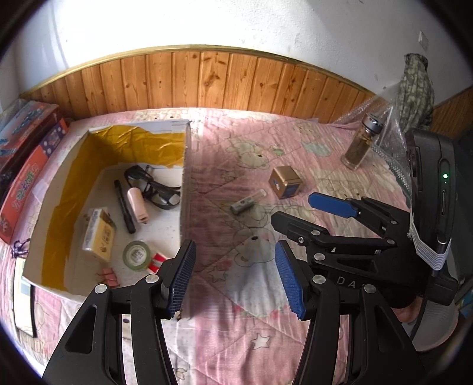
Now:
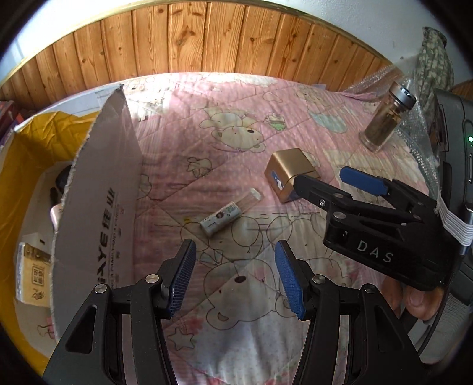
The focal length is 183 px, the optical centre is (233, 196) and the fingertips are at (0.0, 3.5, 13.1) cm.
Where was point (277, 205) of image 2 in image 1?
[276, 200]
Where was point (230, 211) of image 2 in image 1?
[248, 200]
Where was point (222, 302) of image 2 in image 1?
[244, 250]
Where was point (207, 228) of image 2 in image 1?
[235, 208]
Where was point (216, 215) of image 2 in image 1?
[240, 202]
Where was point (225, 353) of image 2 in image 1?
[245, 284]
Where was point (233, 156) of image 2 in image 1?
[249, 170]
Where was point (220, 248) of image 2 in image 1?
[242, 220]
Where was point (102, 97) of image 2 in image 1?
[177, 125]
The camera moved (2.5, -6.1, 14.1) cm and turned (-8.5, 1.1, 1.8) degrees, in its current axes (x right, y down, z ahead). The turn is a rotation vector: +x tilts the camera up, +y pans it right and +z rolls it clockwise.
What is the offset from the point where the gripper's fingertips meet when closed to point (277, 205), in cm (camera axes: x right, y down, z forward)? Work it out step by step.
Match in image 1: (276, 200)
Lens distortion: small
With the camera's turn undone = (276, 200) rotated by (8.5, -1.1, -1.8) degrees = (272, 171)
Disparity in y = 171 − 205 = -34 px
Pixels from centre = 171 − 196 = -25 px
Depth = (focal length × move down − pixels from centre × move ahead) ÷ disparity = (183 × (-6.1) − (-25) × 14.1) ÷ (-34) = (-1116.3 − (-352.5)) ÷ (-34) = -763.8 ÷ (-34) = 22.5 cm
Right of the camera = (x − centre x) × depth ÷ focal length = (277 − 233) × 22.5 ÷ 183 = 5.4 cm
Down from the camera = (y − centre y) × depth ÷ focal length = (205 − 196) × 22.5 ÷ 183 = 1.1 cm
From the fingertips = (right, down, depth) − fingertips = (5.4, 1.1, 22.5) − (0.0, 3.5, 13.1) = (5.4, -2.4, 9.4) cm
If I closed now, would that point be between the fingertips? no
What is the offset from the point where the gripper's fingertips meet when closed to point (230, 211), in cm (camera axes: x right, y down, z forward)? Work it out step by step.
Match in image 1: (248, 200)
Lens distortion: small
With the camera's turn undone = (248, 200) rotated by (8.5, -1.1, -1.8) degrees = (244, 172)
Disparity in y = 172 − 211 = -39 px
Pixels from centre = 172 − 196 = -24 px
Depth = (focal length × move down − pixels from centre × move ahead) ÷ disparity = (183 × (-6.1) − (-24) × 14.1) ÷ (-39) = (-1116.3 − (-338.4)) ÷ (-39) = -777.9 ÷ (-39) = 19.9 cm
Right of the camera = (x − centre x) × depth ÷ focal length = (230 − 233) × 19.9 ÷ 183 = -0.3 cm
Down from the camera = (y − centre y) × depth ÷ focal length = (211 − 196) × 19.9 ÷ 183 = 1.6 cm
From the fingertips = (right, down, depth) − fingertips = (-0.3, 1.6, 19.9) − (0.0, 3.5, 13.1) = (-0.3, -1.9, 6.8) cm
If I closed now, would that point be between the fingertips? no
